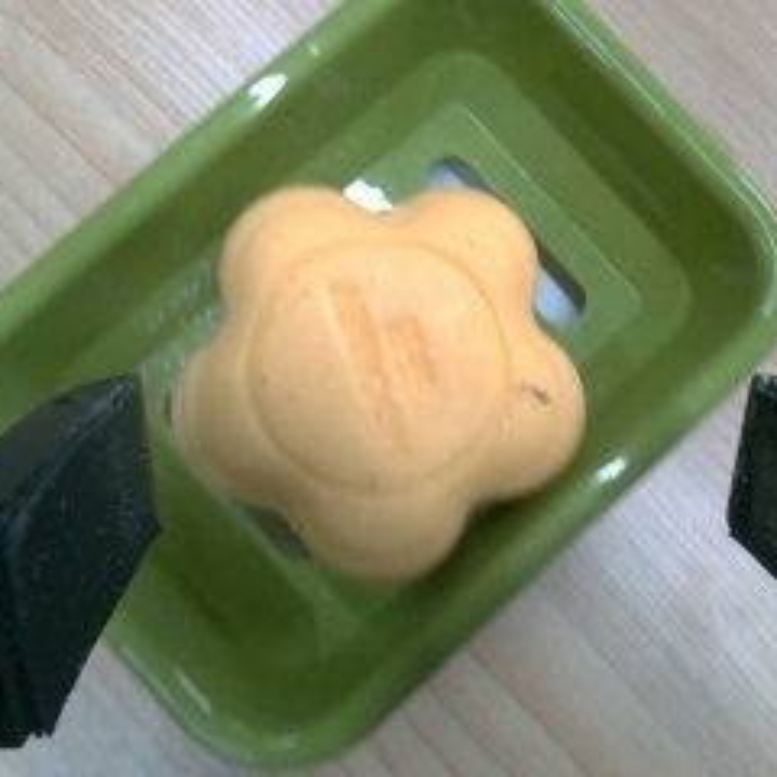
<question>Quick check: width of the yellow flower-shaped soap in centimetres? Number only.</question>
<answer>6.2</answer>
<question>How far does the green dish lie from the point of view of this shot in centimetres? Number only.</question>
<answer>13.7</answer>
<question>The yellow flower-shaped soap at x=377, y=399 and the green dish at x=493, y=89: distance in centimetres? Number only.</question>
<answer>7.3</answer>
